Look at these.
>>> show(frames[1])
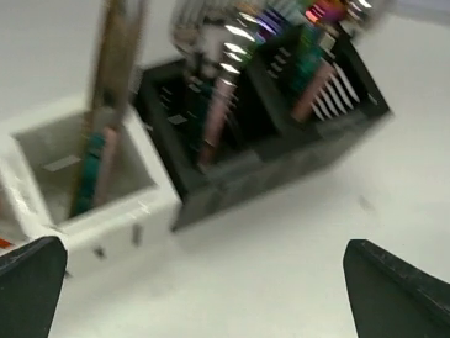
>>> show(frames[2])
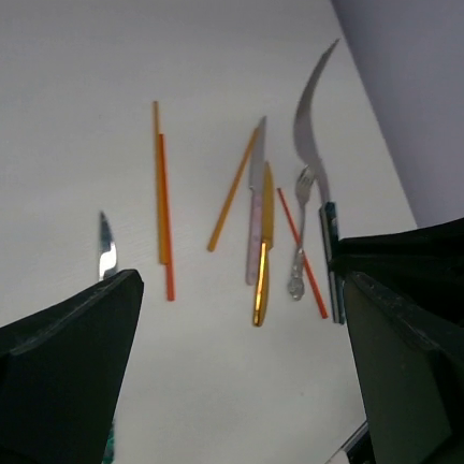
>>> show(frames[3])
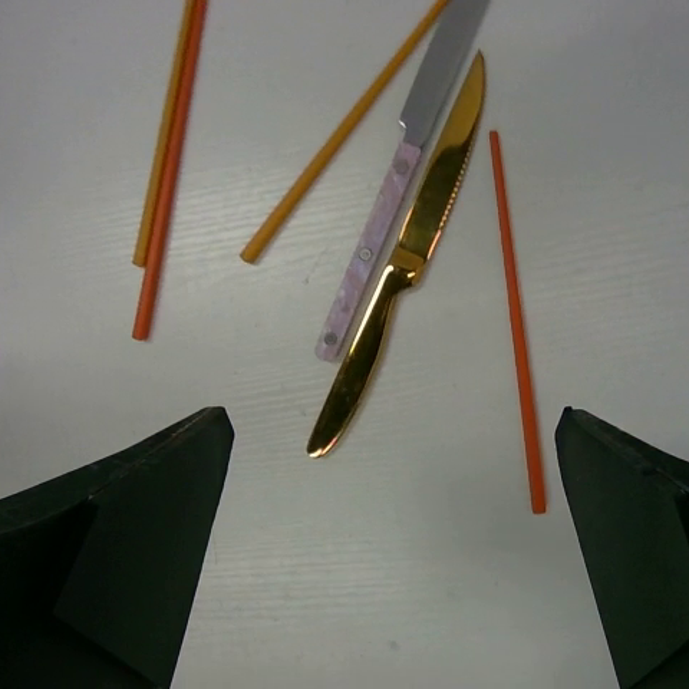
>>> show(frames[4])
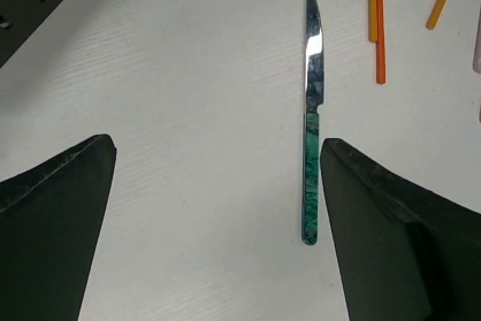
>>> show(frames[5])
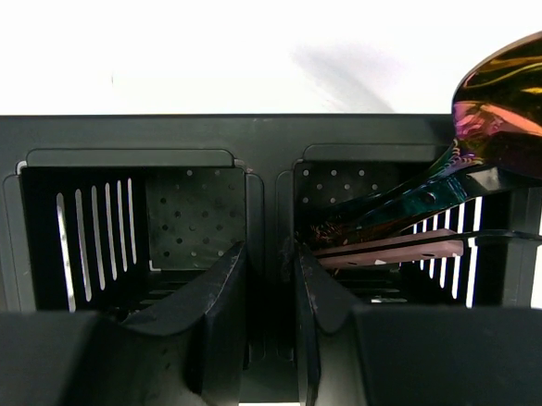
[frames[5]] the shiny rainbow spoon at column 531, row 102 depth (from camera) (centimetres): 9.4
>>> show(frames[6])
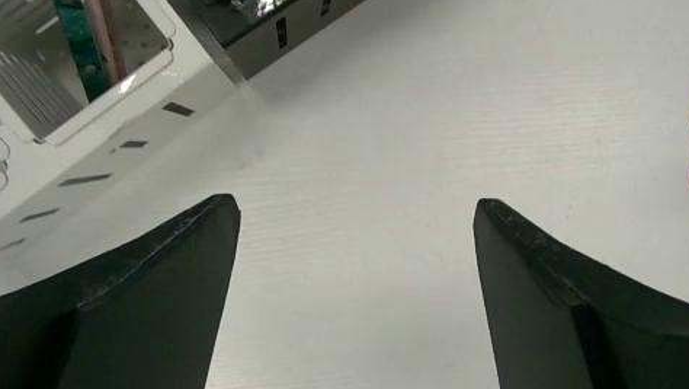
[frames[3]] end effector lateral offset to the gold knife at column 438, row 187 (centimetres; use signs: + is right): 2.3
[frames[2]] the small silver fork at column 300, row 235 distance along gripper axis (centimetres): 27.6
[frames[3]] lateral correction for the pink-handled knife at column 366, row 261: left
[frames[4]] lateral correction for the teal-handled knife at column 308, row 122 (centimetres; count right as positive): 7.0
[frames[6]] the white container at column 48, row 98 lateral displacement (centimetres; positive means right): -17.3
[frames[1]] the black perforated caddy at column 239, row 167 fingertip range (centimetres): 20.9
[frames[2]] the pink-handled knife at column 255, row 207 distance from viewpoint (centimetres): 53.2
